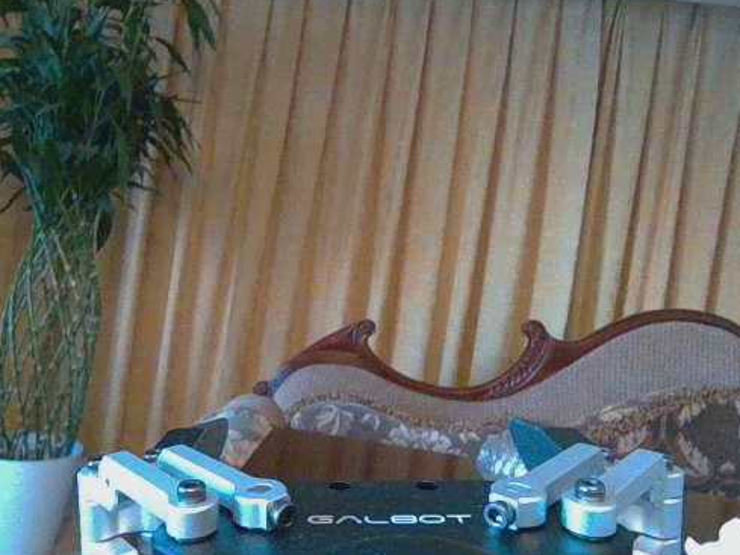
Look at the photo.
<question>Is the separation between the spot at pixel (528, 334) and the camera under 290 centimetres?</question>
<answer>yes</answer>
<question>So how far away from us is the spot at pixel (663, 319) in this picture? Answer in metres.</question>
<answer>2.010</answer>
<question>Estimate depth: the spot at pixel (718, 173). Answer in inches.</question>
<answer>101.1</answer>
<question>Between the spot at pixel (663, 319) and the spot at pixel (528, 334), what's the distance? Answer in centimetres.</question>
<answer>44.3</answer>
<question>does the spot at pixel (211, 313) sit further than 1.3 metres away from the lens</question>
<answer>yes</answer>
